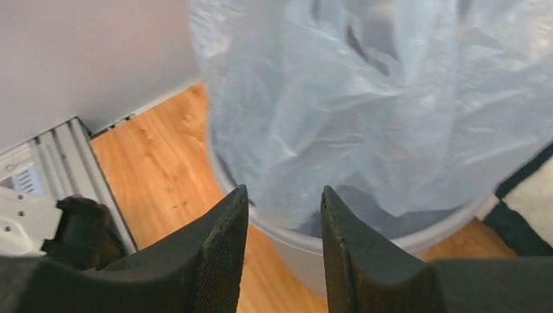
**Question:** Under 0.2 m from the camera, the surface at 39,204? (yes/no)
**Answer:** no

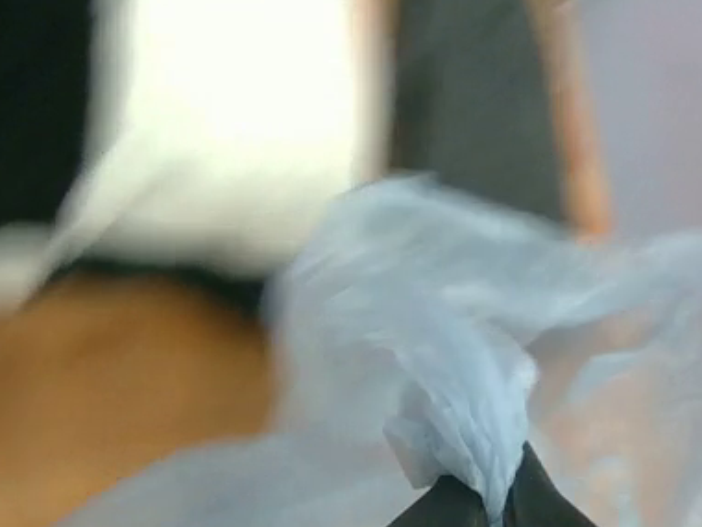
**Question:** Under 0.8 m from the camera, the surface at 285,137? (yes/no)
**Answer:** yes

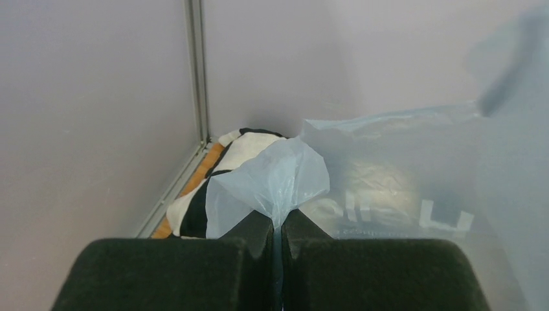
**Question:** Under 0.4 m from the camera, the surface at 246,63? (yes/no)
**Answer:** no

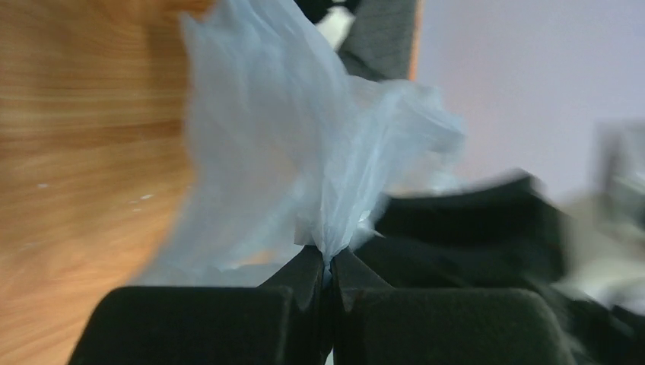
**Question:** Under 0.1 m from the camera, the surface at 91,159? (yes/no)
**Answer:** no

